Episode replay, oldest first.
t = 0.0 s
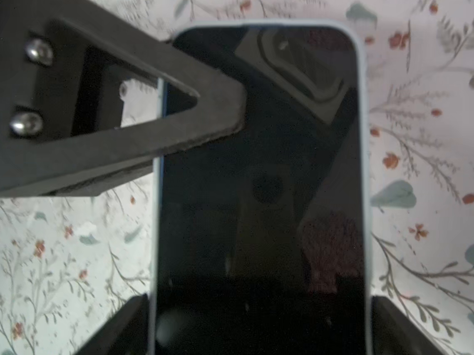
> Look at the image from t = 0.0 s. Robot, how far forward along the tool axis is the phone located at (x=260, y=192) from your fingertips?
0.7 inches forward.
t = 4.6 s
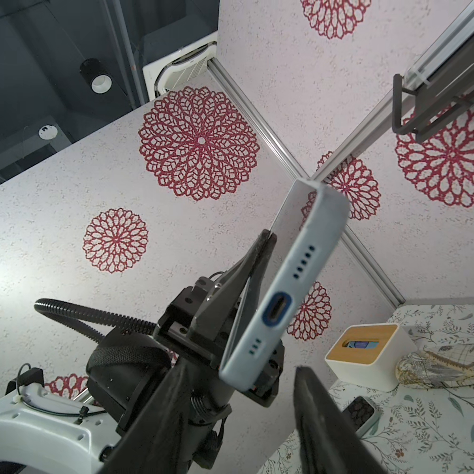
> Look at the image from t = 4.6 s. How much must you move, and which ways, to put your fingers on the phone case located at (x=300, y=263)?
Go 0.7 inches right, 1.7 inches up and 0.2 inches forward.
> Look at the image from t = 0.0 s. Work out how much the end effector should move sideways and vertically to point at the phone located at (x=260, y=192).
Shift 0.1 inches right and 1.3 inches up.
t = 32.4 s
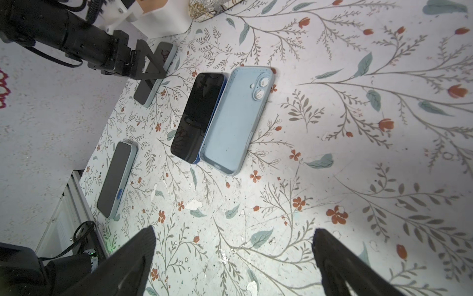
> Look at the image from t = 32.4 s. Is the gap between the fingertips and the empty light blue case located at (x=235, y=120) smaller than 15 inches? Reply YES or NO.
YES
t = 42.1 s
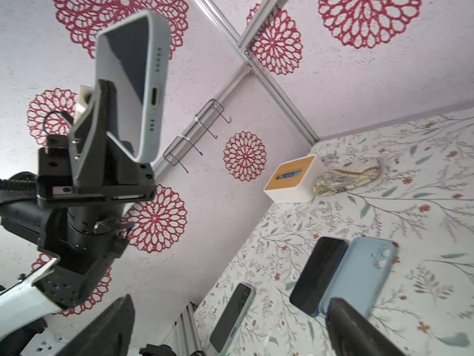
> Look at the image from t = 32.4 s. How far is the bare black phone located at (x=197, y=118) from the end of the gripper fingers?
Roughly 8.4 inches.
